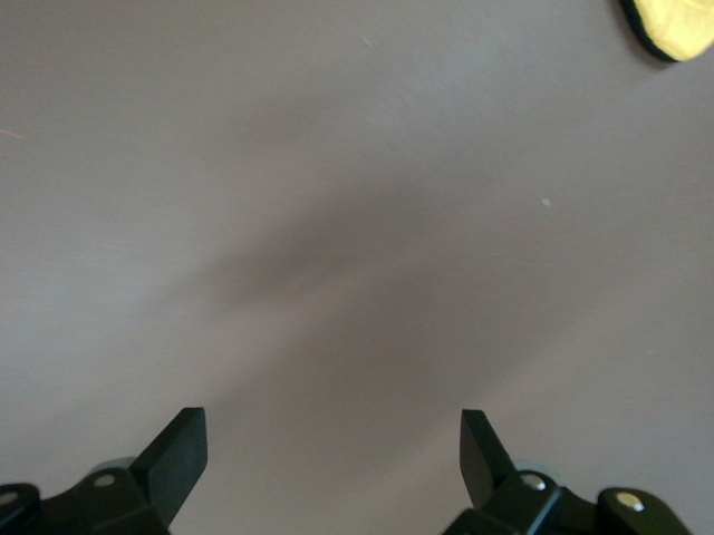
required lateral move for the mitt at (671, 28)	right
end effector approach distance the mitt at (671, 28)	18.5 centimetres
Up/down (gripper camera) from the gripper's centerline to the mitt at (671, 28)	up
